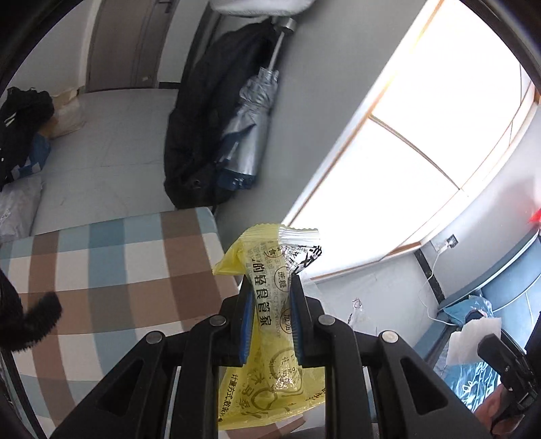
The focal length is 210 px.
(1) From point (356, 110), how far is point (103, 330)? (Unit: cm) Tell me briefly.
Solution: The real-world distance between point (356, 110) and point (103, 330) is approximately 40.0 cm.
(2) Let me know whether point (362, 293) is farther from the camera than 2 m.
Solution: No.
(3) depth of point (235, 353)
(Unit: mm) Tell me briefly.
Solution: Point (235, 353) lies at roughly 64 mm from the camera.
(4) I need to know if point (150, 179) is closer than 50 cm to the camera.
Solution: No.
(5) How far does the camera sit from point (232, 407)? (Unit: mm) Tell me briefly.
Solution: The estimated depth of point (232, 407) from the camera is 81 mm.
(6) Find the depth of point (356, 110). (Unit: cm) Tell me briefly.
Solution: Measured from the camera, point (356, 110) is 18.2 cm away.
